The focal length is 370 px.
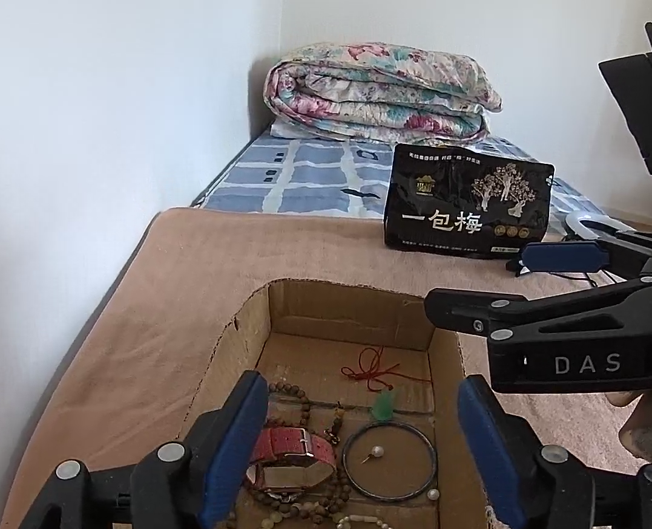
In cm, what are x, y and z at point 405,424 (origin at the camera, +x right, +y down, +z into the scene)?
(6.0, 12.5, 26.8)

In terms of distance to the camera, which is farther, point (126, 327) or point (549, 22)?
point (549, 22)

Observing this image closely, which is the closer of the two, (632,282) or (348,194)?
(632,282)

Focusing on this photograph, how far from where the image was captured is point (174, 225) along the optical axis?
1.698 feet

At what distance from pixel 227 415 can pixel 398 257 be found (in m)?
0.43

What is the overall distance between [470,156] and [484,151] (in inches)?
35.33

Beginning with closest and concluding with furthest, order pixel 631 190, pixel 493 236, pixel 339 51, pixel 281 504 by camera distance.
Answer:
pixel 281 504 < pixel 493 236 < pixel 339 51 < pixel 631 190

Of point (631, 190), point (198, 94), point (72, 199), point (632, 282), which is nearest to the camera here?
point (632, 282)

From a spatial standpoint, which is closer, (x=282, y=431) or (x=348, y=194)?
(x=282, y=431)

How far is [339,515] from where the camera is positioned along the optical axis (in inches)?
7.99

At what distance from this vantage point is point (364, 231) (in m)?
0.55

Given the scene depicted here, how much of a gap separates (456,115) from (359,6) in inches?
26.92

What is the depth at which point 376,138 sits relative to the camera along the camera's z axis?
1105 millimetres

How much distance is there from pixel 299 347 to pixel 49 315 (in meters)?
0.26

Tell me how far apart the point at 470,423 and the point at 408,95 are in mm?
1117

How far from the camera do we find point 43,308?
290mm

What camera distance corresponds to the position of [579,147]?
151.5 cm

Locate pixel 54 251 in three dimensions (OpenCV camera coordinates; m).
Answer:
(-0.278, -0.017, 0.306)

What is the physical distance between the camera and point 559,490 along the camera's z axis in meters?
0.06

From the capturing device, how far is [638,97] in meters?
0.07

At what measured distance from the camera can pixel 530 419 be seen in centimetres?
27.1

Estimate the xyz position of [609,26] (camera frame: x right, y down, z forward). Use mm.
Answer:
(1346, -1215, 1148)

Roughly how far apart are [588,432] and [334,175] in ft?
2.29
